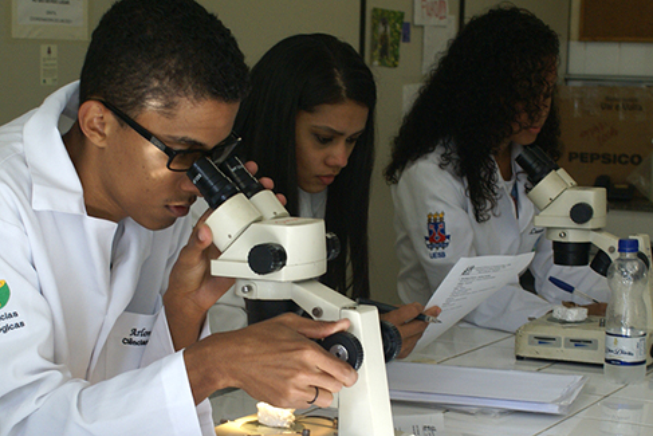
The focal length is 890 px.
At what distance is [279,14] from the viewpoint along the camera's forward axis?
141 inches

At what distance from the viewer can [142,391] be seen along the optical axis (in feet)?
3.71

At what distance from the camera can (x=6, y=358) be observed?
1119mm

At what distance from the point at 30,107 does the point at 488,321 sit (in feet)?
4.89

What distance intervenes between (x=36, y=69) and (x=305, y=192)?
3.40 feet

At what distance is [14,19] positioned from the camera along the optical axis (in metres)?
2.60

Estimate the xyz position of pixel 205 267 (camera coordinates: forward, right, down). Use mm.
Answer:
(1505, -205, 84)

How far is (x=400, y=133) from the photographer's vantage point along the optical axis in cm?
279

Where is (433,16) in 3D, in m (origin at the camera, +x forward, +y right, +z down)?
(4.58, 0.55, -1.03)

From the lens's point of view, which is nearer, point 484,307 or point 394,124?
point 484,307

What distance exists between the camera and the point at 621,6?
526cm

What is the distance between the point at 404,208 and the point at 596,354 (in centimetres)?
87

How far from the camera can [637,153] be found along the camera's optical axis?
497cm

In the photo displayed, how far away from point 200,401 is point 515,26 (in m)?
1.83

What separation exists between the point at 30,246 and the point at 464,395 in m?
0.79

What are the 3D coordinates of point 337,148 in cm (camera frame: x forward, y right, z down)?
(207, 2, -16)

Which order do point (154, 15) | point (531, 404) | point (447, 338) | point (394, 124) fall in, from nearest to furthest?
point (154, 15)
point (531, 404)
point (447, 338)
point (394, 124)

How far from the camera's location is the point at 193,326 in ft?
5.09

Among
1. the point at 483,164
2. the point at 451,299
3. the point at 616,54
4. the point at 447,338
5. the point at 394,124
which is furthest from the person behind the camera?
the point at 616,54

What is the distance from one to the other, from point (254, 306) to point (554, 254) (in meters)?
1.00

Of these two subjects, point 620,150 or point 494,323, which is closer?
point 494,323

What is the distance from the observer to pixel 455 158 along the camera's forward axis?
2.61 meters

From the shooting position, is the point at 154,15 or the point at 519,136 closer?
the point at 154,15
